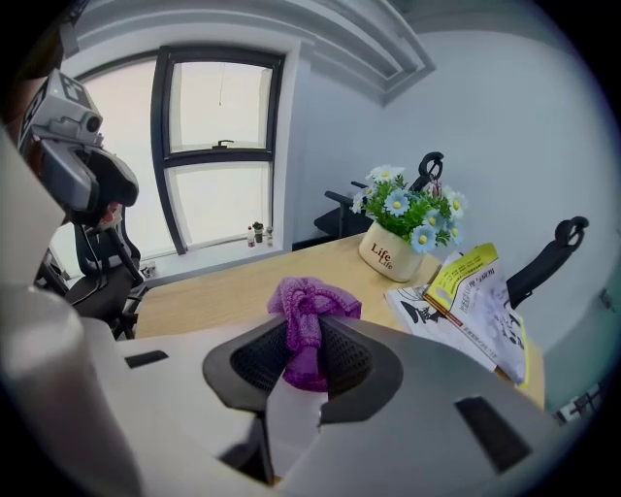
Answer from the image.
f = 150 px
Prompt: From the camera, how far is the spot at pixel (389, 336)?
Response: About 63mm.

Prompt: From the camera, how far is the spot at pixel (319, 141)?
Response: About 1045mm.

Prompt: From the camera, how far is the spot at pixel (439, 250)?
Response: About 1012mm.

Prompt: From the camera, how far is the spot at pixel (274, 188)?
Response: About 1297mm.

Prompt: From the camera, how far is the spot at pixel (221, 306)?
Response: About 171mm.

